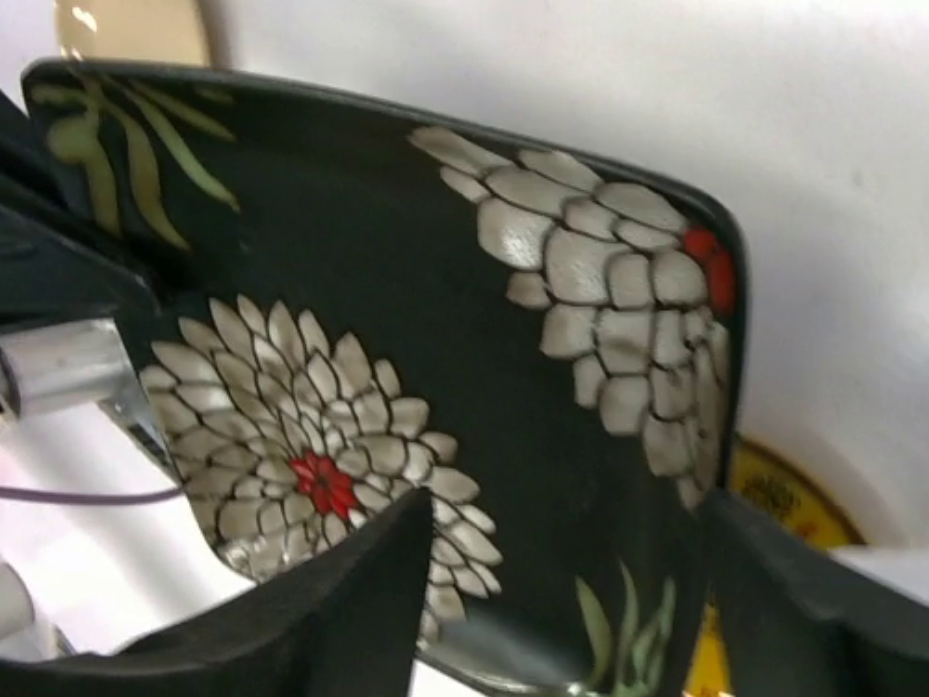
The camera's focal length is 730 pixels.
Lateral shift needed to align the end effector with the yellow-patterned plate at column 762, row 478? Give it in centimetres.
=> Right 7.4cm
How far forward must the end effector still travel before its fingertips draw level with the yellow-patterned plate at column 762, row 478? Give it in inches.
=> 3.1in
